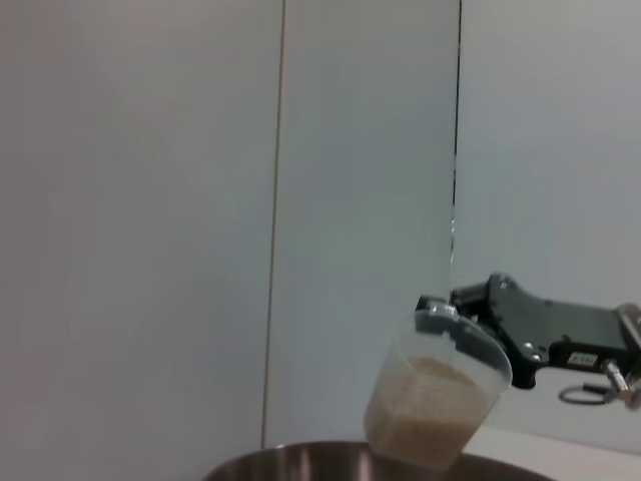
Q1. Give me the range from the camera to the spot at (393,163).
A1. 32.5 in.

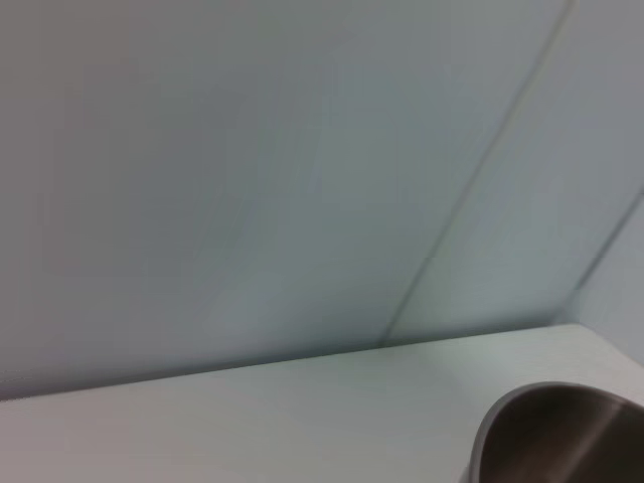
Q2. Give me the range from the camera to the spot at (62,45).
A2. 10.7 in.

